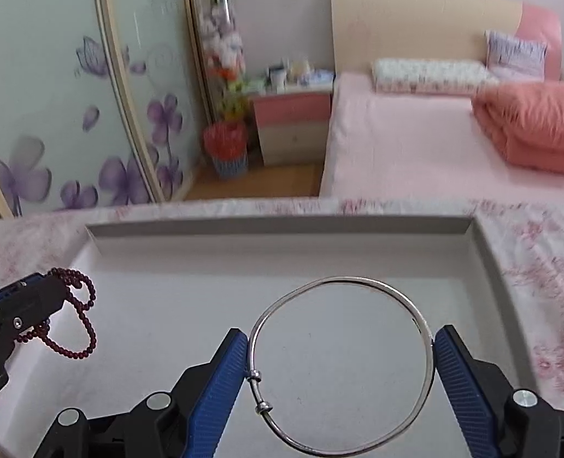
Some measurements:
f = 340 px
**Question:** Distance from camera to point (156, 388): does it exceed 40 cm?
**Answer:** Nope

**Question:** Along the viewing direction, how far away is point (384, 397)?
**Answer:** Roughly 14.7 cm from the viewpoint.

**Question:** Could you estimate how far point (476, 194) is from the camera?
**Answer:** Its depth is about 78.8 cm.

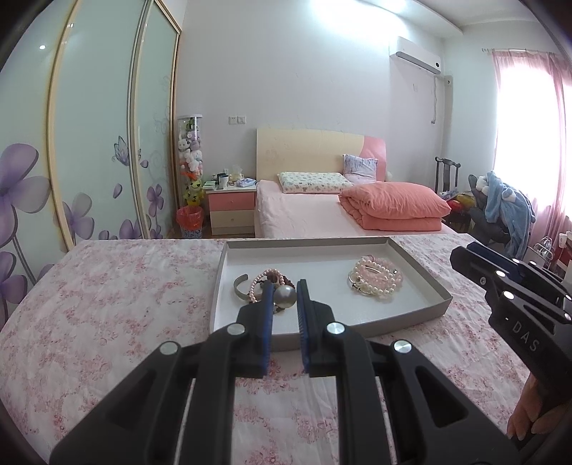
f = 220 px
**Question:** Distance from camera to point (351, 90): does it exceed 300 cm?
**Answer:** Nope

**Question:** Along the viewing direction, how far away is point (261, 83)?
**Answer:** Roughly 185.2 cm from the viewpoint.

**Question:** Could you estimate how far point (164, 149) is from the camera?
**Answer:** Its depth is about 174.4 cm.

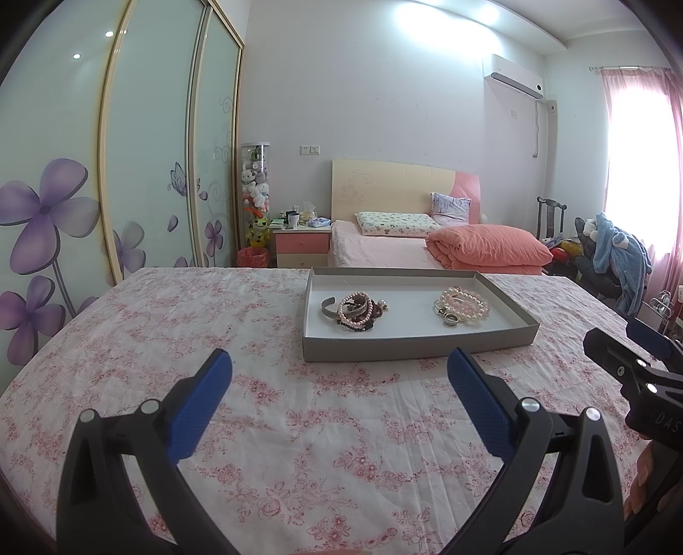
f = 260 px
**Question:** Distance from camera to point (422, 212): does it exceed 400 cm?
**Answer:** Nope

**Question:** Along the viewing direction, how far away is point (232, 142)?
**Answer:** Roughly 194.0 cm from the viewpoint.

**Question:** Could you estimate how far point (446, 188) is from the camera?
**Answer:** Its depth is about 225.9 cm.

